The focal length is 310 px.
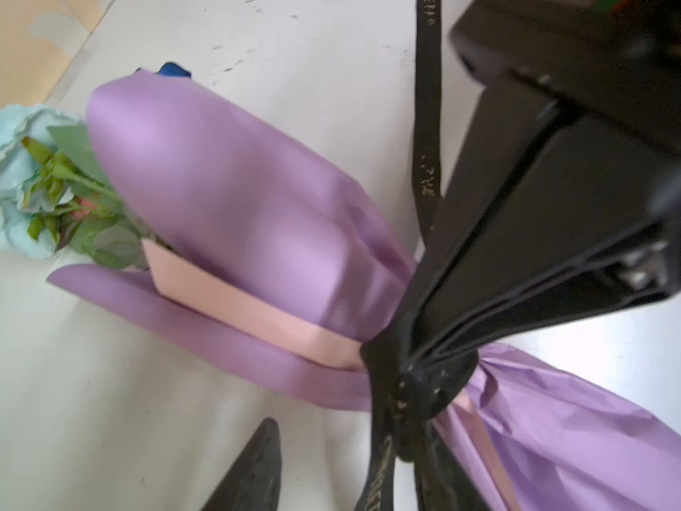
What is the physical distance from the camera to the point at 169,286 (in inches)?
6.39

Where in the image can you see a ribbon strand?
[374,496]

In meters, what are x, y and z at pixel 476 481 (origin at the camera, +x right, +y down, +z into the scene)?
(0.063, 0.098, 0.141)

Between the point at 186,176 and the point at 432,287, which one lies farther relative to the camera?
the point at 186,176

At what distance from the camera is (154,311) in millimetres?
174

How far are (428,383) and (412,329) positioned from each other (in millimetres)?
27

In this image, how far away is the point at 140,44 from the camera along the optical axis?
38.2 cm

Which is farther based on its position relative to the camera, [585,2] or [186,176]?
[186,176]

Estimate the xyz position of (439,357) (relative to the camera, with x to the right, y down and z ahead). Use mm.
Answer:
(31, 30, 97)

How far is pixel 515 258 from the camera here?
0.217 feet

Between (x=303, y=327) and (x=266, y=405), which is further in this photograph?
(x=266, y=405)

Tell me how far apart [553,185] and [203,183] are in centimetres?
12.9

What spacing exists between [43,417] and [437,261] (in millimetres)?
327

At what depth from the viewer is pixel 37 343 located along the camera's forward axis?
269 mm

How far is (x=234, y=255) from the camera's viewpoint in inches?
5.58

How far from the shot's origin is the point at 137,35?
1.272 feet

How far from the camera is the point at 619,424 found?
140 millimetres

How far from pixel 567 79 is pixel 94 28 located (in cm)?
58.4
